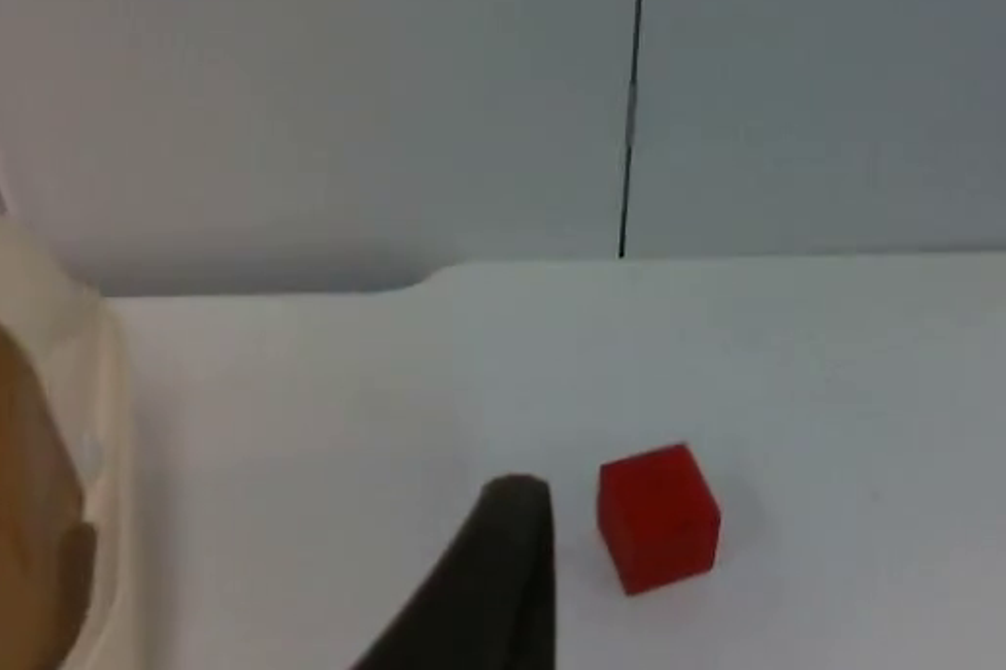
Judging by the image, how wide do you think the red block at column 657, row 505 is? Tell me briefly.
Best guess: 6.3 centimeters.
I want to know how far the red block at column 657, row 505 is from the camera. Tell me briefly.
About 60.1 centimeters from the camera.
